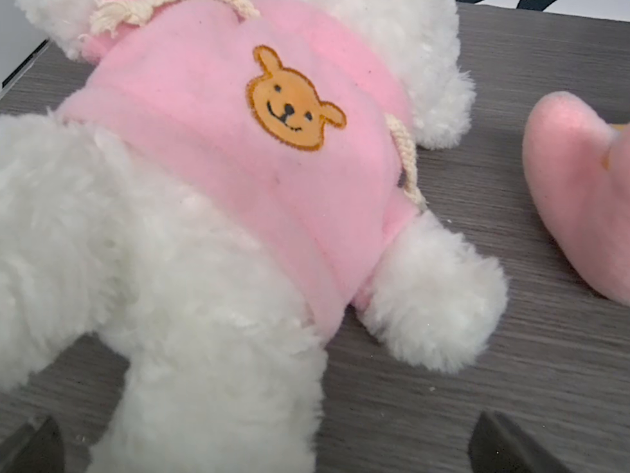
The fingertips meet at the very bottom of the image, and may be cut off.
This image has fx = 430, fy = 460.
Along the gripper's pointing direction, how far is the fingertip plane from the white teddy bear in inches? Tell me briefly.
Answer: 1.4 in.
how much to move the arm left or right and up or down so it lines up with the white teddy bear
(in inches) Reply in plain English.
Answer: 0.8 in left and 1.3 in up in the gripper's own frame.
